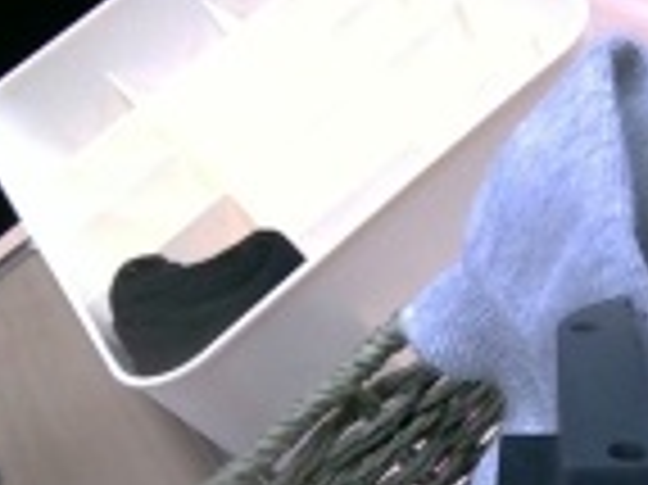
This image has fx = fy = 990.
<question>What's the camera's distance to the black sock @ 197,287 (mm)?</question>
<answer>328</answer>
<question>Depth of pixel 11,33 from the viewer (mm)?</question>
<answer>1340</answer>
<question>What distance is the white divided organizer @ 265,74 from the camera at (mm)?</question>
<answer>498</answer>
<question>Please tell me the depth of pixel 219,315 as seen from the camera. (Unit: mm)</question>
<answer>320</answer>
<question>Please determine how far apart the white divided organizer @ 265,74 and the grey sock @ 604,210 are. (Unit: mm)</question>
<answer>379</answer>
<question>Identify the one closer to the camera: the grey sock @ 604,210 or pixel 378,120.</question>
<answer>grey sock @ 604,210</answer>
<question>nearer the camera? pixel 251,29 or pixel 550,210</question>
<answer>pixel 550,210</answer>
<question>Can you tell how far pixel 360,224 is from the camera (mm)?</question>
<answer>311</answer>
